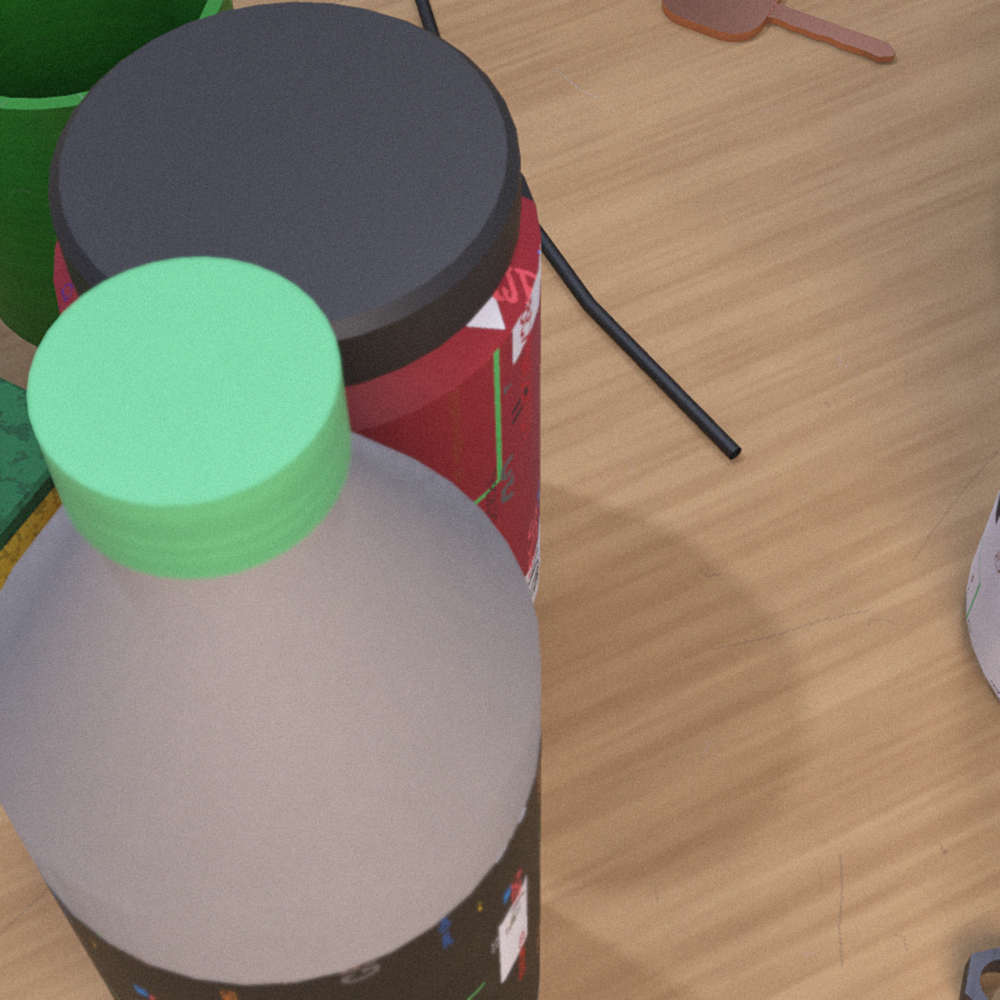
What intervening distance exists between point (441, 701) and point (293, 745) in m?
0.019

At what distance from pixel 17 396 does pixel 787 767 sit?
17.1 cm

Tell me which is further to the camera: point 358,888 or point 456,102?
point 456,102

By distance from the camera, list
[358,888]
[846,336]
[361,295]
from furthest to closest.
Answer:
[846,336] → [361,295] → [358,888]

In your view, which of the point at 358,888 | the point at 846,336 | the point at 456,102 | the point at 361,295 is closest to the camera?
the point at 358,888

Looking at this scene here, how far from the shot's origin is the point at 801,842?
1.131 feet

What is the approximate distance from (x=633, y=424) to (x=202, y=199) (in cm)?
15.1

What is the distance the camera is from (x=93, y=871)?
8.04 inches

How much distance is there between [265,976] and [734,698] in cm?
16.4

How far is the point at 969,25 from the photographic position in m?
0.467

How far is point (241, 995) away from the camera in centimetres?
22.2

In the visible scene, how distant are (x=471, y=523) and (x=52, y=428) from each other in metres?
0.064

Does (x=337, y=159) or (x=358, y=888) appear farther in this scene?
(x=337, y=159)

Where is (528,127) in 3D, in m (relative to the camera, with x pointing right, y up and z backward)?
(0.007, 0.092, -0.450)

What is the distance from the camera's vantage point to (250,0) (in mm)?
477

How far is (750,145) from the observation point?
44.5 centimetres

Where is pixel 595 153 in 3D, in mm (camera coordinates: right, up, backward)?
(23, 84, -445)

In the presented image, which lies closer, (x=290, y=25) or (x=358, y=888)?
(x=358, y=888)

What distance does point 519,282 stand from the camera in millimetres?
284

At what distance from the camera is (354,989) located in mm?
225

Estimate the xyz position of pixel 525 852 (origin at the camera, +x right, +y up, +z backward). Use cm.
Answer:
(0.3, -4.7, -24.2)

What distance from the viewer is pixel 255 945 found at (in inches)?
8.17
